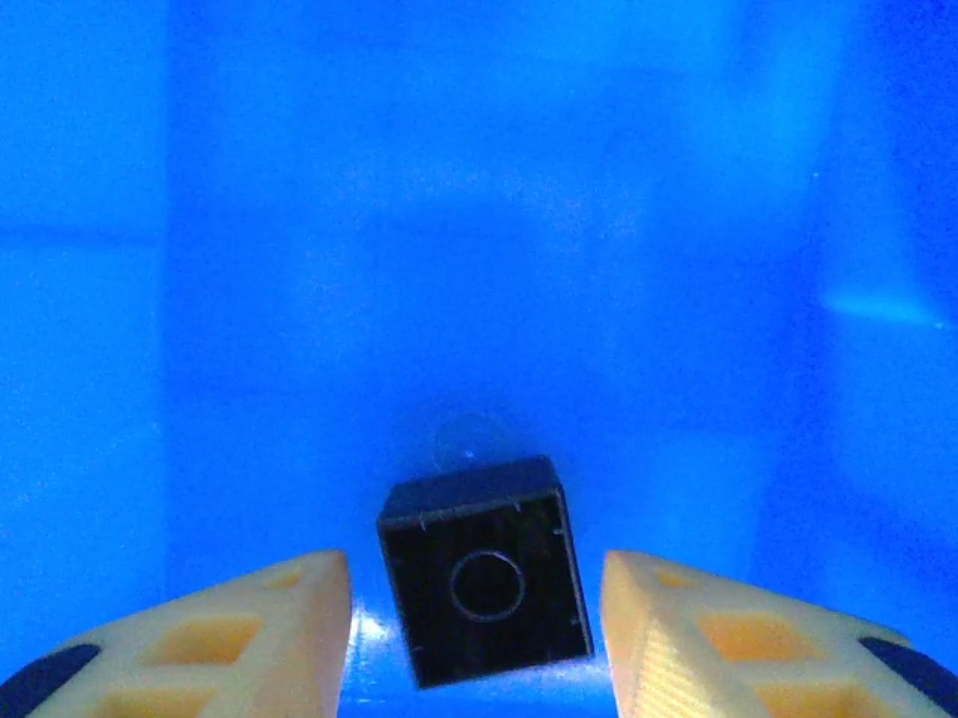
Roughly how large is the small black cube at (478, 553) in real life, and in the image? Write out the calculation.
True size ≈ 3.6 cm
Edge pixels: (462, 471), (502, 671)
Apparent size = √((502 − 462)² + (671 − 471)²) = 204 px
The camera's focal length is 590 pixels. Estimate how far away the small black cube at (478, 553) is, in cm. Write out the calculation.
Depth = focal length × true size / apparent size = 590 × 3.6 / 204 = 10.4 cm
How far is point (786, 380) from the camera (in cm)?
11.7
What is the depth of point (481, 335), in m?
0.116
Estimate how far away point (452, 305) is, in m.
0.115
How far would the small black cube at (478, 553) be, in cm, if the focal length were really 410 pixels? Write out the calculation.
Depth = focal length × true size / apparent size = 410 × 3.6 / 204 = 7.2 cm
